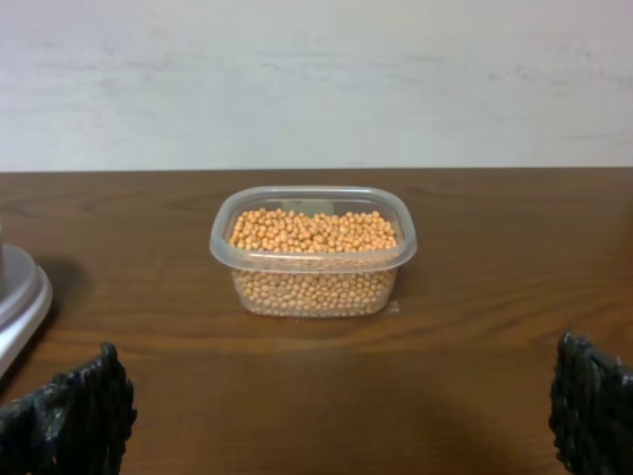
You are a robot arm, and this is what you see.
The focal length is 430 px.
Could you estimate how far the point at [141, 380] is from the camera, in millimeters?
301 mm
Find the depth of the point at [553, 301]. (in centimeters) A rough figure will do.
36 cm
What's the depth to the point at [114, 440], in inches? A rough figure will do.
4 in
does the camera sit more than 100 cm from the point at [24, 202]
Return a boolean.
False
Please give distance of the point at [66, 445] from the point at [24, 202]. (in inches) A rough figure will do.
22 in
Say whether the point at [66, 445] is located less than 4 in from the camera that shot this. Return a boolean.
True
